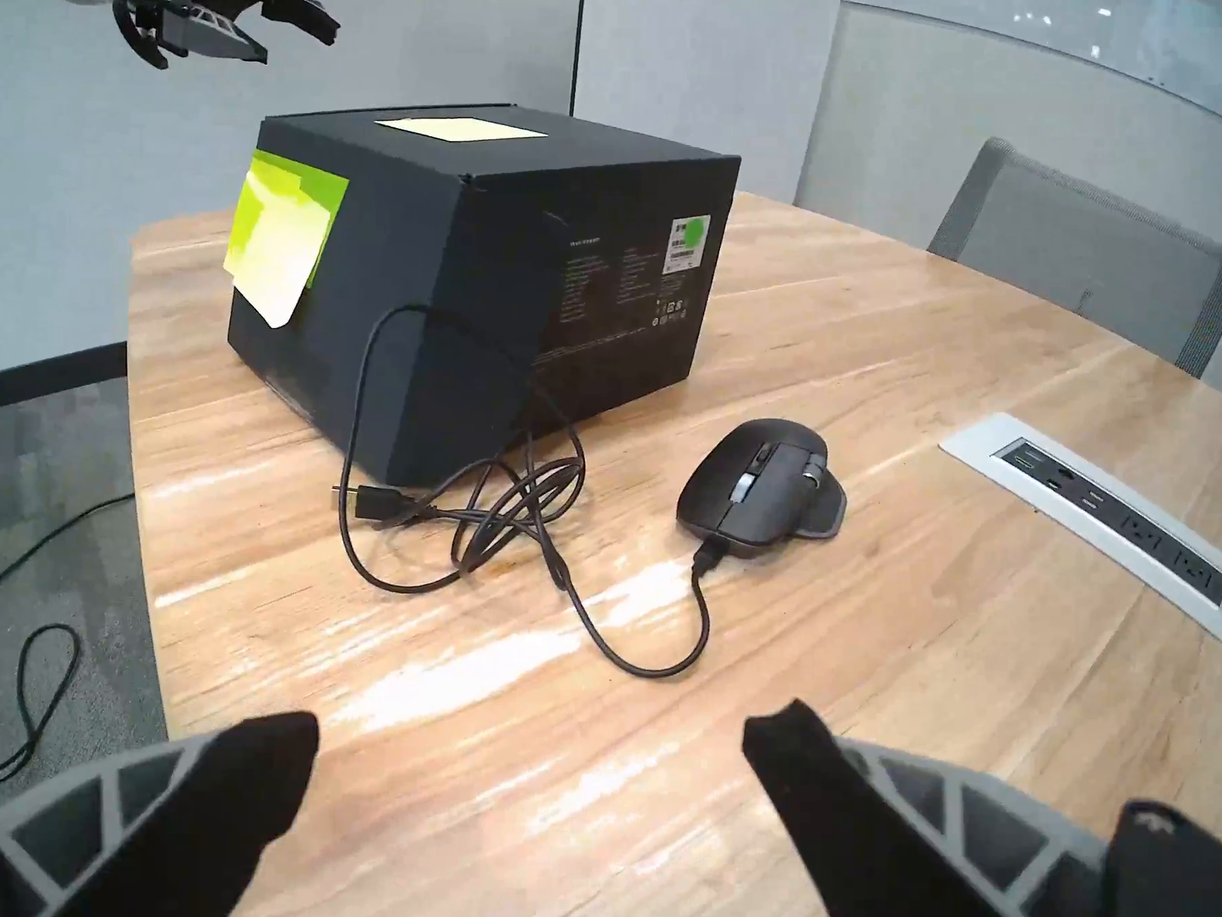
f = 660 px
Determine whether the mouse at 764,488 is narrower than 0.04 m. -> no
